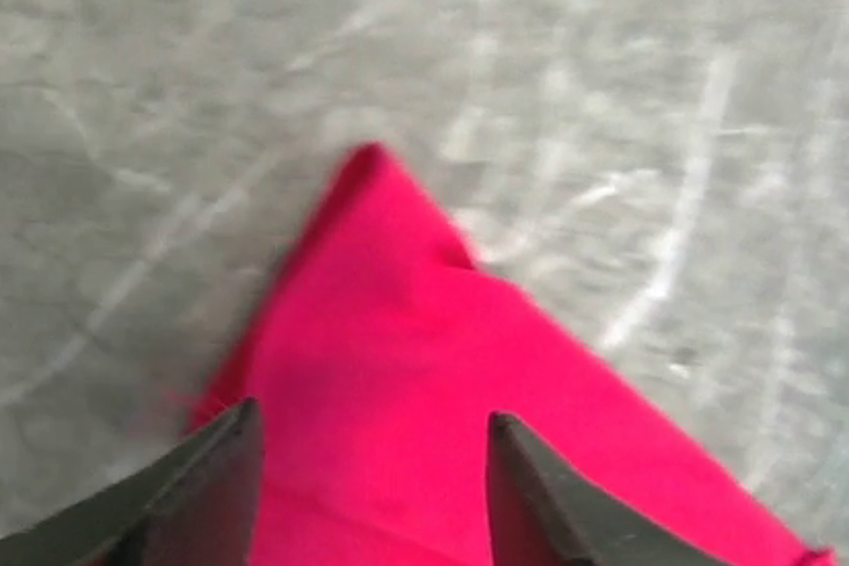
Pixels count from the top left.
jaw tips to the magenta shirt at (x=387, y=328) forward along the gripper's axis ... 0.056 m
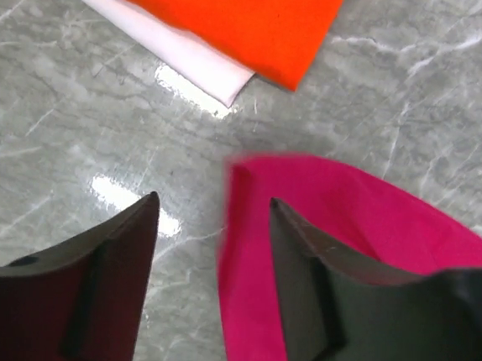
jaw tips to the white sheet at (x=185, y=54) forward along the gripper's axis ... 0.126 m
